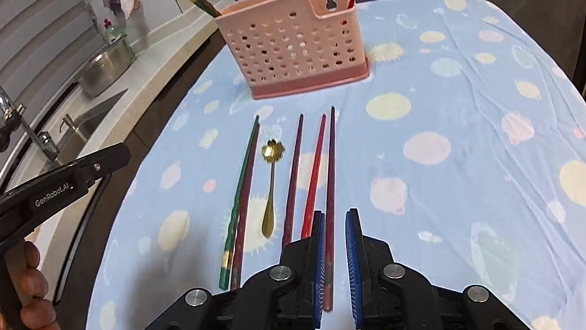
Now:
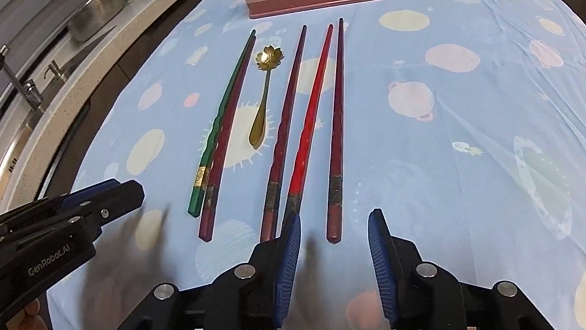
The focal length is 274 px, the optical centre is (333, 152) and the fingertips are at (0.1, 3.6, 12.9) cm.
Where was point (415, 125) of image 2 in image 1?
[390, 219]
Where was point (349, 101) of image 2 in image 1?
[339, 199]
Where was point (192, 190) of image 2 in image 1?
[220, 270]
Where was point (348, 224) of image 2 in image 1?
[337, 299]
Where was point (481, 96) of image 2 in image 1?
[448, 187]
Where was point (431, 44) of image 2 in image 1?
[410, 134]
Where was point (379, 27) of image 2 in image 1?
[366, 115]
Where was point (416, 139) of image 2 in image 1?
[390, 231]
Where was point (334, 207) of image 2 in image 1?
[327, 287]
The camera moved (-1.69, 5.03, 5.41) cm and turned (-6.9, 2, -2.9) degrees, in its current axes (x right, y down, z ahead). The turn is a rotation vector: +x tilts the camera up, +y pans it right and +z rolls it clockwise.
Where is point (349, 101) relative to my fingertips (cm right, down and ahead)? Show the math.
Same point in image 1: (339, 199)
Lens distortion: small
With the camera's turn undone = (339, 199) rotated by (6.9, -2, 2.9) degrees = (328, 166)
Parallax in y = 166 - 101 = 65 px
Pixels from centre = 166 - 152 = 14 px
Depth = (focal length * move down - pixels from centre * move ahead) / parallax = (274 * 5.03 - 14 * 5.41) / 65 = (1378.22 - 75.74) / 65 = 1302.48 / 65 = 20.0 cm
Right of the camera = (x - centre x) * depth / focal length = (349 - 333) * 20.0 / 274 = 1.2 cm
Down from the camera = (y - centre y) * depth / focal length = (101 - 152) * 20.0 / 274 = -3.7 cm
From the fingertips = (right, down, depth) - fingertips = (1.2, -3.7, 20.0) - (0.1, 3.6, 12.9) = (1.1, -7.3, 7.1) cm
Between the fingers? no
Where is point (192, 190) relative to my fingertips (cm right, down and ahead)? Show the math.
Same point in image 1: (220, 270)
Lens distortion: too large to triangulate
Depth by eye ~ 18.4 cm
Right of the camera ~ -10.6 cm
Down from the camera ~ 2.9 cm
From the fingertips = (right, down, depth) - fingertips = (-10.6, 2.9, 18.4) - (0.1, 3.6, 12.9) = (-10.7, -0.7, 5.5) cm
Between the fingers? no
